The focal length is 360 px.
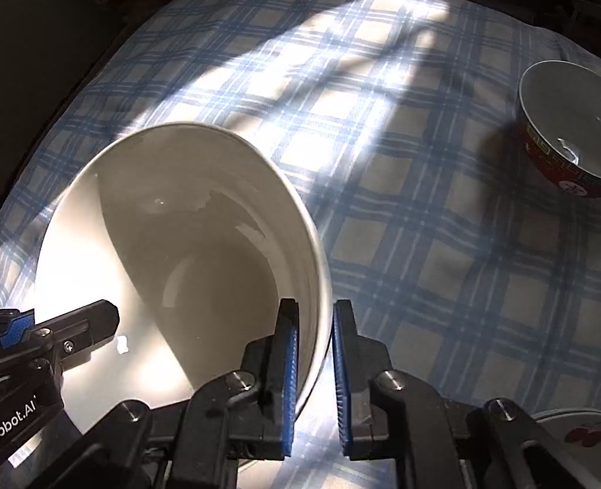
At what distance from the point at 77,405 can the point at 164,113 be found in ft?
0.808

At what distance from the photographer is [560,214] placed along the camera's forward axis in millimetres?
200

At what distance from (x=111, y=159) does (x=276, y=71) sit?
18.9cm

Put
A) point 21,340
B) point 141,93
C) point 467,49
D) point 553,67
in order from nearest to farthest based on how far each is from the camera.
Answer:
point 21,340 → point 553,67 → point 467,49 → point 141,93

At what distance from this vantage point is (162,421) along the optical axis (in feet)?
0.231

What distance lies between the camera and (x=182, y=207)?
16.7cm

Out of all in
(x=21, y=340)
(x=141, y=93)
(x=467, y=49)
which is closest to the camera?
(x=21, y=340)

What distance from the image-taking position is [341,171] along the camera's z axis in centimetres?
23.7

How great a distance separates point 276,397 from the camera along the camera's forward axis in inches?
2.99

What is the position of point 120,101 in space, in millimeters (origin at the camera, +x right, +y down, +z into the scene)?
(-186, -142, 317)

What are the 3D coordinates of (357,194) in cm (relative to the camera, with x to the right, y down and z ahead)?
(3.7, -3.2, 22.8)

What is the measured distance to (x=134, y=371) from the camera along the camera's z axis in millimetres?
158

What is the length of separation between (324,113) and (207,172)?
0.139 metres

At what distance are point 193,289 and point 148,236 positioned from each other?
3.5 centimetres

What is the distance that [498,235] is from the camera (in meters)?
0.204

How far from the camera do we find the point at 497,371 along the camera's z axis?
17.8cm

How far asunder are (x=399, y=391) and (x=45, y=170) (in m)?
0.401

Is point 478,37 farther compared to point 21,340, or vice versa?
point 478,37

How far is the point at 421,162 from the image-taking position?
226 millimetres

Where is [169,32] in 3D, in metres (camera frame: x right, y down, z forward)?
(-0.162, -0.251, 0.362)

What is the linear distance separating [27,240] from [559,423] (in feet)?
1.397

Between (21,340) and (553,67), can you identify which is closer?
(21,340)

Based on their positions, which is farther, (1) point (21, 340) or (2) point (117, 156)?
(2) point (117, 156)
